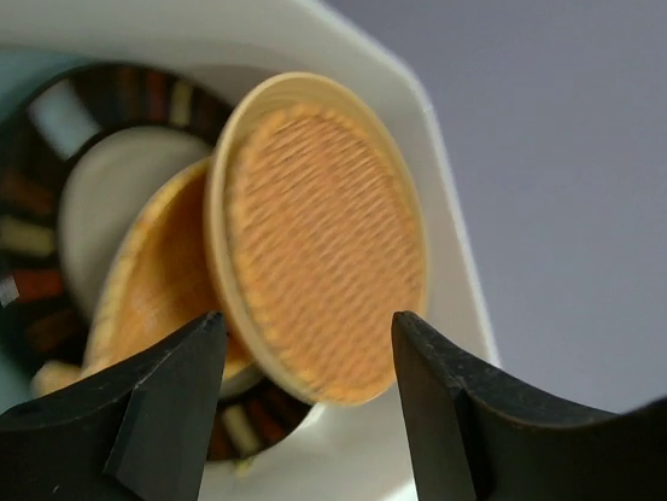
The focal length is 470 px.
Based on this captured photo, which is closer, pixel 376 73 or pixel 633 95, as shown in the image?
pixel 376 73

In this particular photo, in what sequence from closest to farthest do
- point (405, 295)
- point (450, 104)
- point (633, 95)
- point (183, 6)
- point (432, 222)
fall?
1. point (183, 6)
2. point (405, 295)
3. point (432, 222)
4. point (633, 95)
5. point (450, 104)

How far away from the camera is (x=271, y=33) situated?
25.9 centimetres

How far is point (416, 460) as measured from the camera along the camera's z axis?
111 millimetres

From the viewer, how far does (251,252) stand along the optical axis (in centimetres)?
21.8

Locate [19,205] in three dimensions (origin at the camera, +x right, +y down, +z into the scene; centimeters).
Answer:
(-12.2, -1.7, 18.1)

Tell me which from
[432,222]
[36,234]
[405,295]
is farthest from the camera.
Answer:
[432,222]

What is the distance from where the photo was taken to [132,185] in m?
0.249

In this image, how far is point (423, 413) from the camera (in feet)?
0.335

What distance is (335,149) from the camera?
0.933ft

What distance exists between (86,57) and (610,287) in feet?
1.501

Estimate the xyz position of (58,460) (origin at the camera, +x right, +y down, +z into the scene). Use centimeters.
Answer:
(-3.4, 2.6, 5.7)

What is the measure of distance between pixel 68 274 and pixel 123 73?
0.108 metres

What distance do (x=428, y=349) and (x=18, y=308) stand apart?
0.512 feet

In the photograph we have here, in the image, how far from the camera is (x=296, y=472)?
10.73 inches

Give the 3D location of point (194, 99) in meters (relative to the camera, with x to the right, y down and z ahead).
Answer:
(-0.083, -0.090, 0.282)

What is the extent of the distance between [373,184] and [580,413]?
24.8 cm

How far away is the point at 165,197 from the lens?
0.202 metres

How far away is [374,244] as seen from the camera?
0.302 m

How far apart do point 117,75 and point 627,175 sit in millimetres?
410

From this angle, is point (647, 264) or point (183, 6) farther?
point (647, 264)

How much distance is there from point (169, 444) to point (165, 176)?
202 millimetres

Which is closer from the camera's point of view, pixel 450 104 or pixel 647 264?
pixel 647 264
